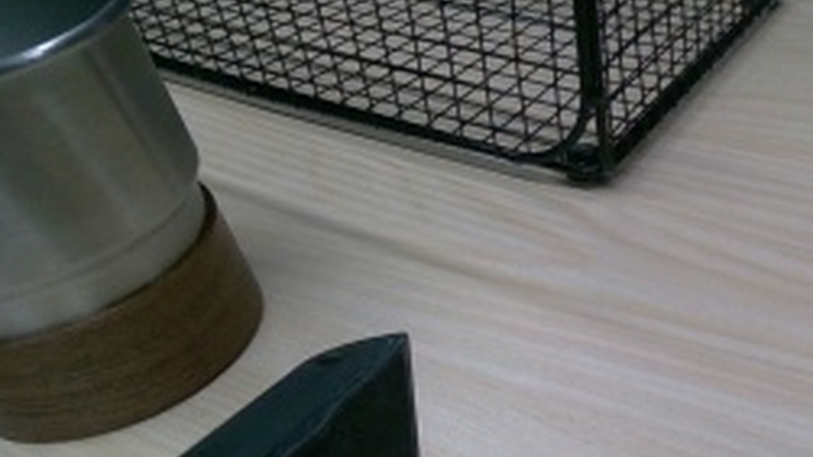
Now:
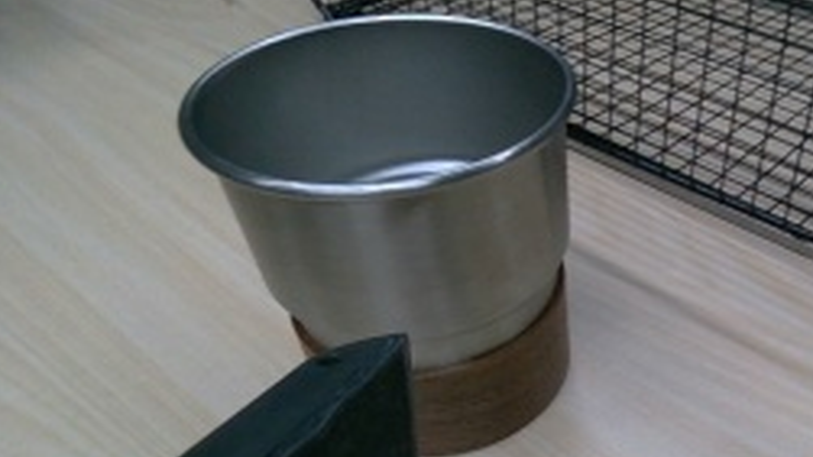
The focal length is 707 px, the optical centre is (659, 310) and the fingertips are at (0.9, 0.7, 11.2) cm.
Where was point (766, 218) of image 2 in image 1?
[481, 148]
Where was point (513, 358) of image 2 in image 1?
[147, 309]
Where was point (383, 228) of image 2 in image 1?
out of view
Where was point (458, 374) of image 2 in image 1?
[74, 334]
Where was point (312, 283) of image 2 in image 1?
out of view
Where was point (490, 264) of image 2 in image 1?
[75, 188]
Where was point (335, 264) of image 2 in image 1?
out of view
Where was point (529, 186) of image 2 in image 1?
[91, 95]
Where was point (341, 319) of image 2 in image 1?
out of view
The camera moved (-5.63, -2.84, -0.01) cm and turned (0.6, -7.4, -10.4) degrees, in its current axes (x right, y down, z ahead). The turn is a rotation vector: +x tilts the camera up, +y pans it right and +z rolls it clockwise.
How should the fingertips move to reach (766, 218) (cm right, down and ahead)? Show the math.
Same point in image 1: (481, 148)
Lens distortion: small
Corrected for the turn = (481, 148) rotated by (-0.6, 7.4, 10.4) degrees = (606, 138)
Disparity in x = 606 − 766 = -160 px
Pixels from centre = 606 − 659 = -53 px
Depth = (focal length × move right − pixels from centre × move ahead) ÷ disparity = (707 × (-5.63) − (-53) × (-0.01)) ÷ (-160) = (-3980.41 − 0.53) ÷ (-160) = -3980.94 ÷ (-160) = 24.9 cm
Right of the camera = (x − centre x) × depth ÷ focal length = (766 − 659) × 24.9 ÷ 707 = 3.8 cm
Down from the camera = (y − centre y) × depth ÷ focal length = (218 − 310) × 24.9 ÷ 707 = -3.2 cm
From the fingertips = (right, down, depth) − fingertips = (3.8, -3.2, 24.9) − (0.9, 0.7, 11.2) = (2.9, -3.9, 13.7) cm
Would the fingertips close on that exact spot? no
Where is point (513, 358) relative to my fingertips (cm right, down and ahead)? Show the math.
Same point in image 1: (147, 309)
Lens distortion: small
Corrected for the turn = (147, 309) rotated by (-0.6, 7.4, 10.4) degrees = (282, 239)
Disparity in x = 282 − 513 = -231 px
Pixels from centre = 282 − 659 = -377 px
Depth = (focal length × move right − pixels from centre × move ahead) ÷ disparity = (707 × (-5.63) − (-377) × (-0.01)) ÷ (-231) = (-3980.41 − 3.77) ÷ (-231) = -3984.18 ÷ (-231) = 17.2 cm
Right of the camera = (x − centre x) × depth ÷ focal length = (513 − 659) × 17.2 ÷ 707 = -3.6 cm
Down from the camera = (y − centre y) × depth ÷ focal length = (358 − 310) × 17.2 ÷ 707 = 1.2 cm
From the fingertips = (right, down, depth) − fingertips = (-3.6, 1.2, 17.2) − (0.9, 0.7, 11.2) = (-4.5, 0.5, 6.0) cm
Would the fingertips close on that exact spot? no
